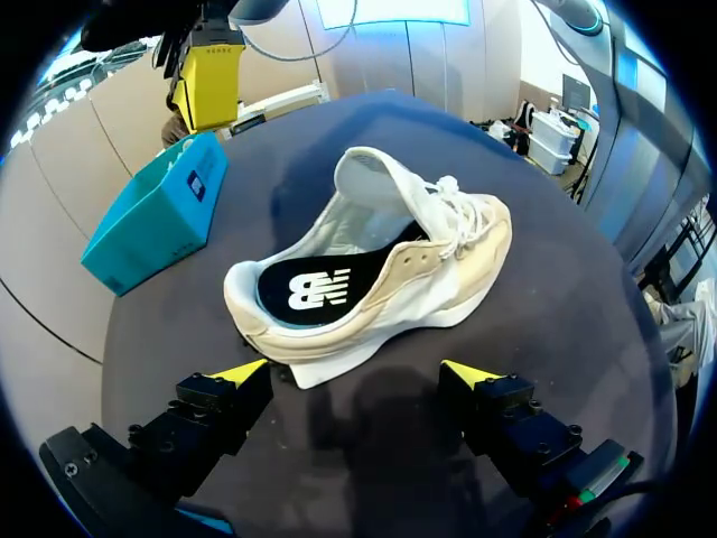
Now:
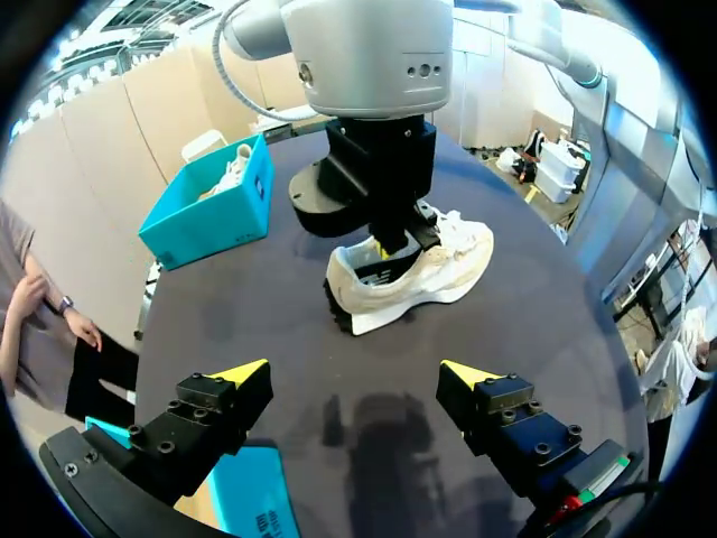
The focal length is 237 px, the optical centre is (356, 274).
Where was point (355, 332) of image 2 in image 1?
[303, 384]
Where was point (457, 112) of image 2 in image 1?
[440, 89]
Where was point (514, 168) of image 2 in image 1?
[506, 141]
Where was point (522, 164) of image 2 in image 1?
[514, 136]
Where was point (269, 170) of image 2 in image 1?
[219, 164]
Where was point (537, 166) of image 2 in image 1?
[529, 137]
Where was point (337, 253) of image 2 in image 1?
[234, 275]
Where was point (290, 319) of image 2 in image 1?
[224, 361]
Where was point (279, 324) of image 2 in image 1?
[212, 367]
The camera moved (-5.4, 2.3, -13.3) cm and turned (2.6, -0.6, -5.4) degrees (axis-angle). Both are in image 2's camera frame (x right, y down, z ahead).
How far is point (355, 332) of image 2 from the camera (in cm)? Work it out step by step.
Match in image 1: (303, 384)
Lens distortion: too large to triangulate
Depth ~ 32.3 cm
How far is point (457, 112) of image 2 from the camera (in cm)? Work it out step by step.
Match in image 1: (440, 89)
Lens distortion: too large to triangulate
Depth ~ 179.0 cm
